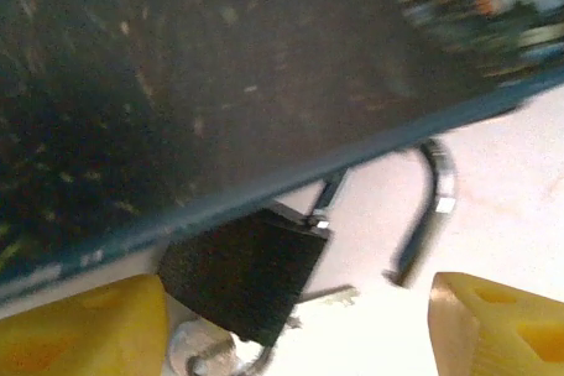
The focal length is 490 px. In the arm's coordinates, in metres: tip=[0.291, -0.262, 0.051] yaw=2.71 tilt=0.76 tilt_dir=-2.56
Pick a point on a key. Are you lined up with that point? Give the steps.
Key: at (325, 294)
Where the gripper would land if lowered vertically: (269, 289)
Offset right in the picture ≈ 0.025 m
Offset up in the picture ≈ -0.007 m
Picture right, in the arm's axes = (cos(yaw), sin(yaw)) = (cos(2.71), sin(2.71)) = (-0.908, 0.418)
Picture up, in the arm's axes = (-sin(yaw), cos(yaw)) = (-0.418, -0.908)
Move = offset right · picture right + offset up · picture up = 0.025 · (-0.908, 0.418) + (-0.007) · (-0.418, -0.908) = (-0.020, 0.017) m
Target = tip + move = (0.291, -0.262) + (-0.020, 0.017) = (0.271, -0.245) m
Distance to move = √((-0.020)² + 0.017²) = 0.026 m
Lined up (within 0.02 m)? 0.026 ≥ 0.02, so no
